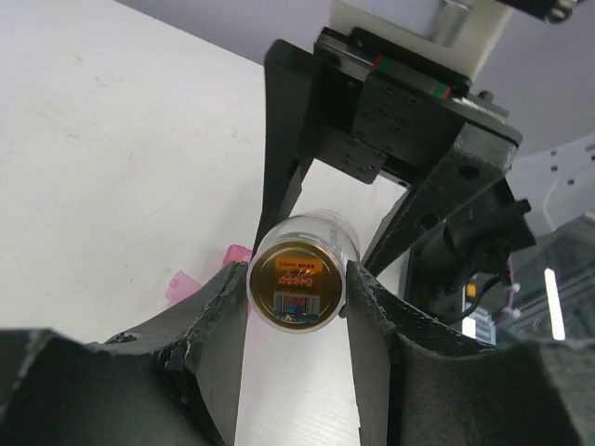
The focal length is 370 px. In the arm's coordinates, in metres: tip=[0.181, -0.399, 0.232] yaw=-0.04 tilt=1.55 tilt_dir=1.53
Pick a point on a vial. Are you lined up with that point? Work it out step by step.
Vial: at (298, 265)
Going straight down, the gripper lands at: (298, 270)
Offset right in the image ≈ -0.001 m
Offset up in the image ≈ -0.002 m
Image right, in the arm's axes = (cos(yaw), sin(yaw)) = (cos(-0.04), sin(-0.04)) = (0.999, -0.040)
Image up, in the arm's axes = (-sin(yaw), cos(yaw)) = (0.040, 0.999)
Move = offset right · image right + offset up · image up = -0.001 · (0.999, -0.040) + (-0.002) · (0.040, 0.999) = (-0.001, -0.002) m
New position = tip + move = (0.181, -0.399) + (-0.001, -0.002) = (0.180, -0.401) m
Distance to move = √((-0.001)² + (-0.002)²) = 0.002 m
Lined up (within 0.02 m)? 0.002 < 0.02, so yes
